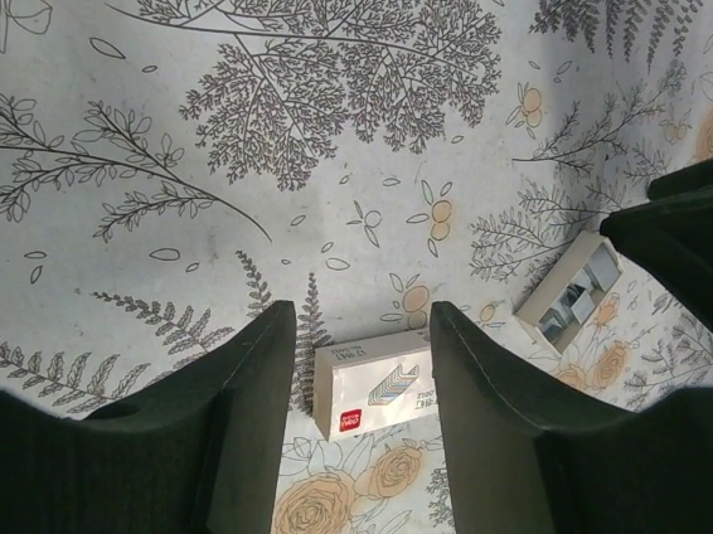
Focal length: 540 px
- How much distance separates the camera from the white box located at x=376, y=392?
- 0.200 metres
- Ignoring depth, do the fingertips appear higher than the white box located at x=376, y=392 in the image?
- Yes
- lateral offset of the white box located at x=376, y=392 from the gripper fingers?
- Right: 0.003 metres
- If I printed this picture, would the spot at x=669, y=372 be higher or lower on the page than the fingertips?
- Lower
